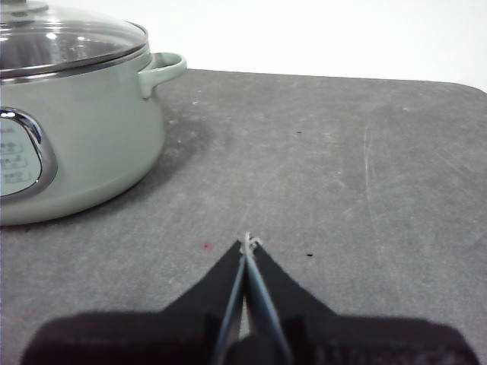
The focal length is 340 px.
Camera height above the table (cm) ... 21
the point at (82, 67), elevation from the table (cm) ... 13
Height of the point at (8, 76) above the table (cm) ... 14
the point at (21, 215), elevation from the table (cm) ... 3
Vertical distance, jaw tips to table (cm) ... 12
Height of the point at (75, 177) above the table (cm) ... 5
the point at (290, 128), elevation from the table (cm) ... 0
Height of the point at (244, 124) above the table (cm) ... 0
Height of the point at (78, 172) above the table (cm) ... 6
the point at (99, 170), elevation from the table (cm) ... 5
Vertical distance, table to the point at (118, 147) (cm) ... 6
